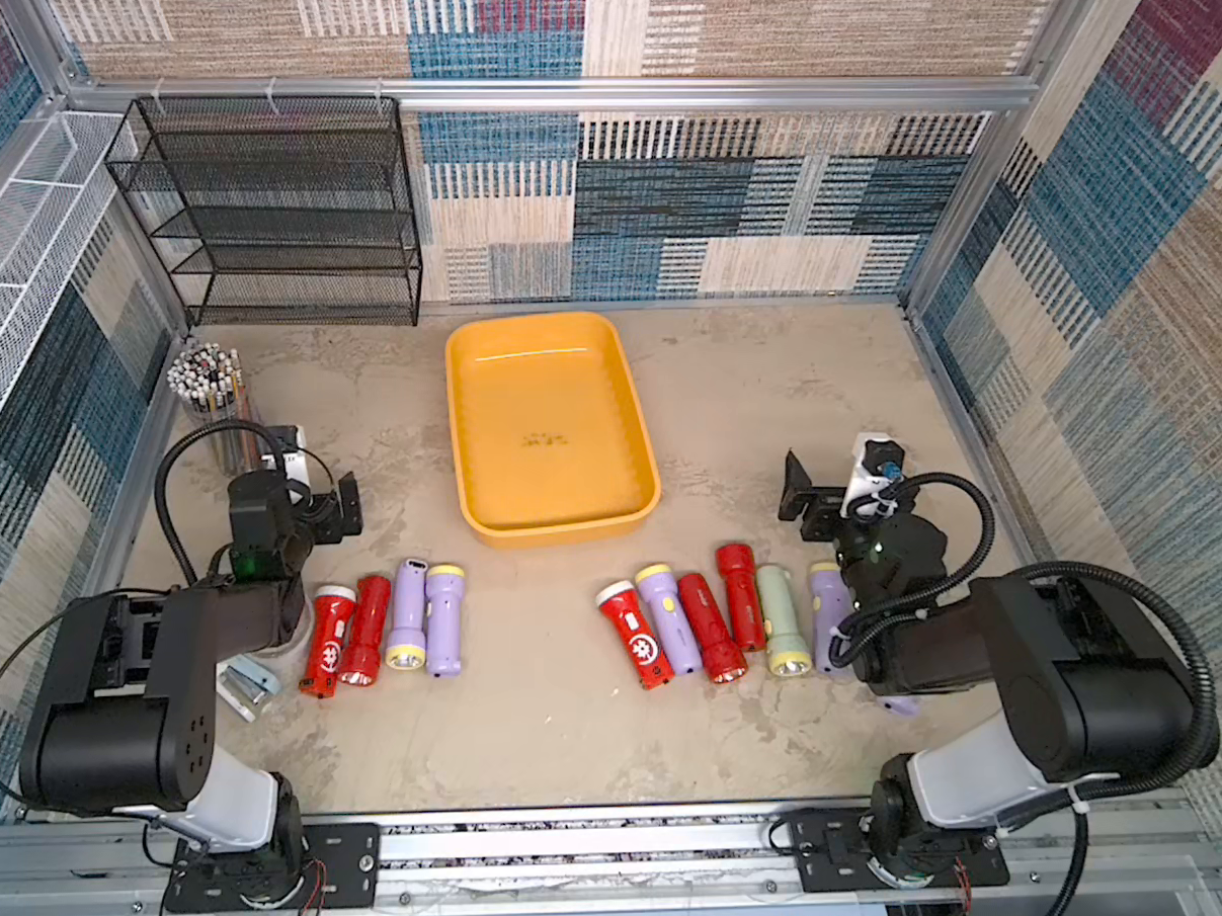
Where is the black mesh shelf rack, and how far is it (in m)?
(265, 212), 1.117 m
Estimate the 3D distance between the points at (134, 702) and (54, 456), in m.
0.584
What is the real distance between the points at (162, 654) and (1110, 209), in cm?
101.9
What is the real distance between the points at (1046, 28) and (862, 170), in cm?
25.3
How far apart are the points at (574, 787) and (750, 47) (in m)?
0.873
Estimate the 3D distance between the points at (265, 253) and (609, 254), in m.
0.531
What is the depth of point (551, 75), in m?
0.964
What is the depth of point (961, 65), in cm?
96.4
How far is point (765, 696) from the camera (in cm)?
85.1
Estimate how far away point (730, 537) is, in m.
0.977
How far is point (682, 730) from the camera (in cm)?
83.2
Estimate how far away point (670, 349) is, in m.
1.180
